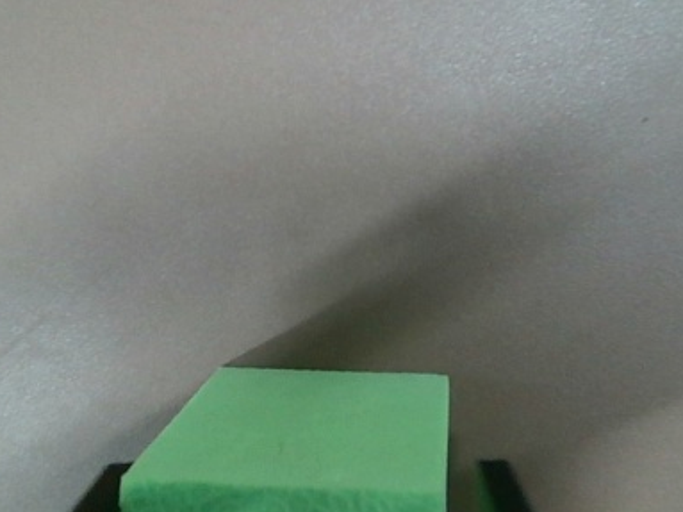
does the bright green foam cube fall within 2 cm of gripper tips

no

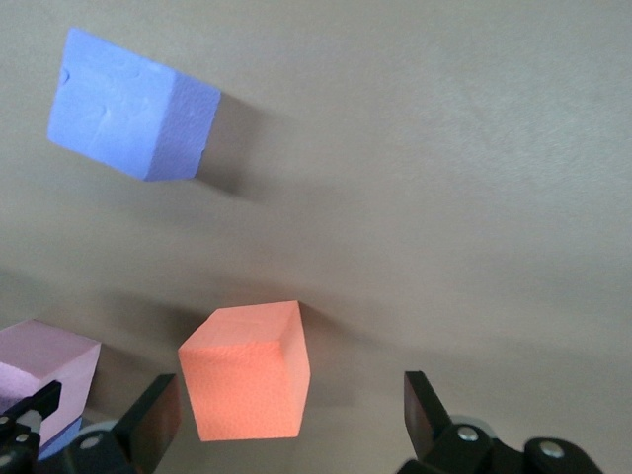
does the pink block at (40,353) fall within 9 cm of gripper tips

no

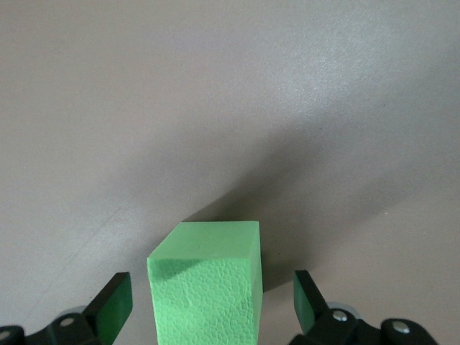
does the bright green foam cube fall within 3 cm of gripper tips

yes

